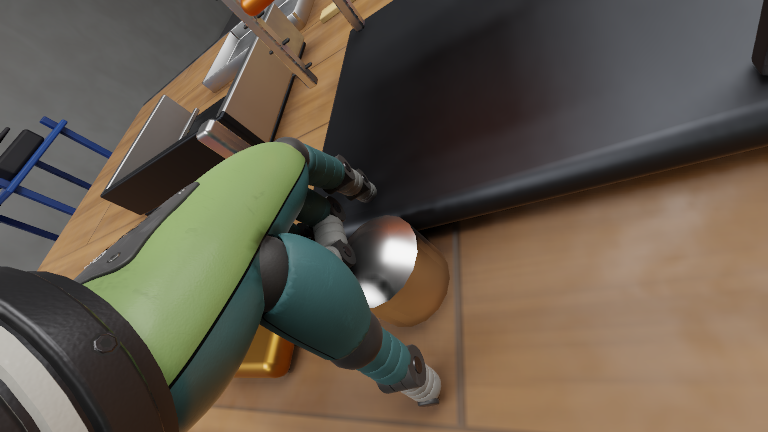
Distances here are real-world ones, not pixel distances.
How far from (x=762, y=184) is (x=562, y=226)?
0.070 meters

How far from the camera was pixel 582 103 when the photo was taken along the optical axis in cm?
16.8

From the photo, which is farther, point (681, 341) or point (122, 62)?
point (122, 62)

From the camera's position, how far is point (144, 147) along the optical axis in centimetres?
56.6

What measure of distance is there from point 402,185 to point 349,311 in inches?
4.68

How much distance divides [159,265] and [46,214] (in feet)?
15.920

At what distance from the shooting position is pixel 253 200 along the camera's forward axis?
0.326 ft

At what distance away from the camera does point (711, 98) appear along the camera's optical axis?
0.446ft

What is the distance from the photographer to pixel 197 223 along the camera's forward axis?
0.280 ft

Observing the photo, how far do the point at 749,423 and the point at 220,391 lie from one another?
0.154 meters

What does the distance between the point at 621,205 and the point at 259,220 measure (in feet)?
0.509

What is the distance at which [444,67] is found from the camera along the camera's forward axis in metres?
0.248

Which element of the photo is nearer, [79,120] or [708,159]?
[708,159]

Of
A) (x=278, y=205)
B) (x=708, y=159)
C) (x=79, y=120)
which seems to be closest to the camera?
(x=278, y=205)

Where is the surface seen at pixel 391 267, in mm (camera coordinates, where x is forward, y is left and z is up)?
(163, -4, -24)

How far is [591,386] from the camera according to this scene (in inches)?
5.22

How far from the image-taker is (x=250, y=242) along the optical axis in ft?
0.296

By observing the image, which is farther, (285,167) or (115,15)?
(115,15)

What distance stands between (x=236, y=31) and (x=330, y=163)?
0.767 meters

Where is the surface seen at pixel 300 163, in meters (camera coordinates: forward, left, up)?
(0.127, 0.031, 0.019)

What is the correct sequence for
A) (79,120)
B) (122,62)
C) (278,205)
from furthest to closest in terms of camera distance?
(122,62)
(79,120)
(278,205)

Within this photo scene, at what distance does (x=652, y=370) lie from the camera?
125mm

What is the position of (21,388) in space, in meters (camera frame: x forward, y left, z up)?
(0.046, 0.049, -0.023)
